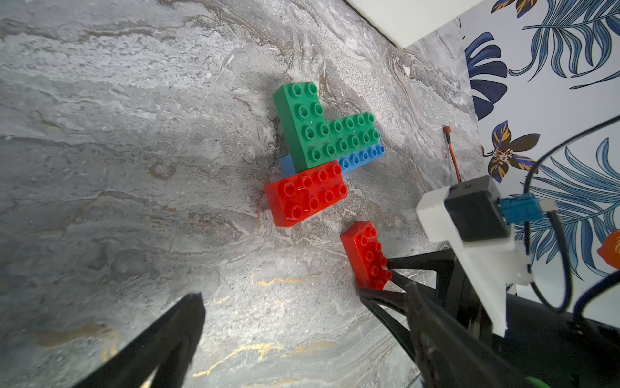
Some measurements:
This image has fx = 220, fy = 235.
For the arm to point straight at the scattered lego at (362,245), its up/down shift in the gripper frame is 0.062 metres down.
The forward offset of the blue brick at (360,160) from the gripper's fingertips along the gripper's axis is 0.153 metres.
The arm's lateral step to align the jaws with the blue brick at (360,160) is 0.059 metres to the right.
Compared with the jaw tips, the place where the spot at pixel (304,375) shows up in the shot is lower.
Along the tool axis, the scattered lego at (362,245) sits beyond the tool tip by 0.106 metres.
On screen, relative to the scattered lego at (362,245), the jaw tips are lower.
